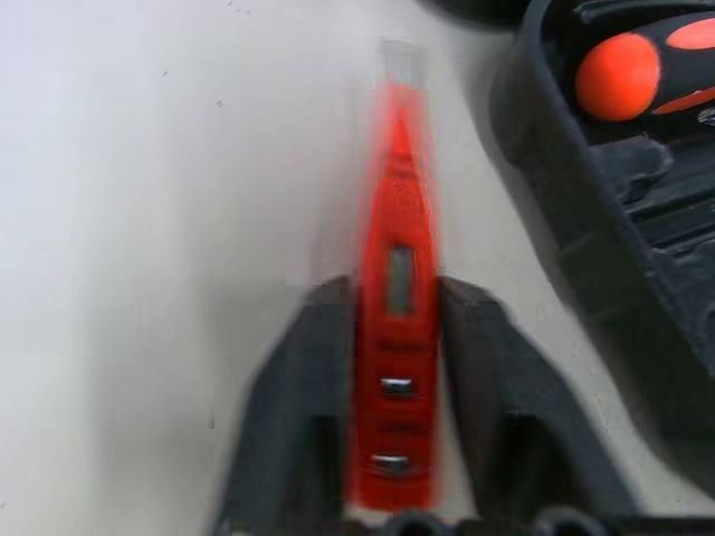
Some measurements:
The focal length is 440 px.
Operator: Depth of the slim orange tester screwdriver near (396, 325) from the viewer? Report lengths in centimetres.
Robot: 9.1
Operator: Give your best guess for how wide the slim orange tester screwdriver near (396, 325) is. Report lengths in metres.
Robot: 0.017
